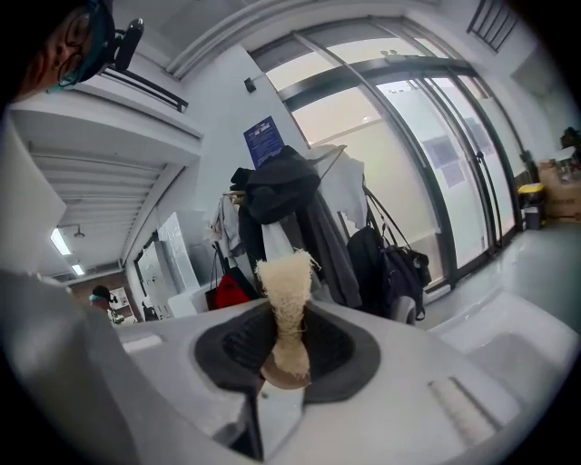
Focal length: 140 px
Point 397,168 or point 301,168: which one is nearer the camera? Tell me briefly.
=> I'd say point 301,168.
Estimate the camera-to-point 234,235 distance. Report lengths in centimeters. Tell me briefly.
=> Around 77.1cm.
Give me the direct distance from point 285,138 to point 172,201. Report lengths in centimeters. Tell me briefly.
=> Approximately 172.8cm.
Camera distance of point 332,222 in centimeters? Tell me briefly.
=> 59.0cm.
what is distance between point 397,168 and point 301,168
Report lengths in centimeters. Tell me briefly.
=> Around 112.9cm, point to point.
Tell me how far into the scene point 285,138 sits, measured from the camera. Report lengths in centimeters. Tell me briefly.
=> About 98.4cm.
